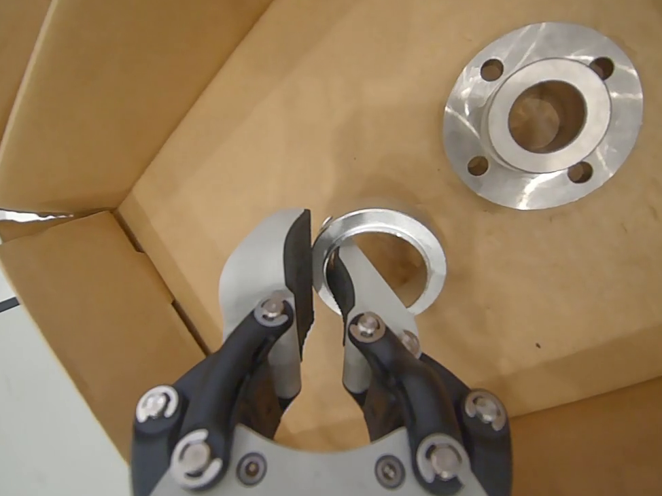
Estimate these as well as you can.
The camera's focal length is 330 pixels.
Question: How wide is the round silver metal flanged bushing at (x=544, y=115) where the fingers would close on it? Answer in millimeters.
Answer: Something like 56mm.

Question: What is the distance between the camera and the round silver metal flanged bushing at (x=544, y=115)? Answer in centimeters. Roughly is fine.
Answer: Close to 10cm.

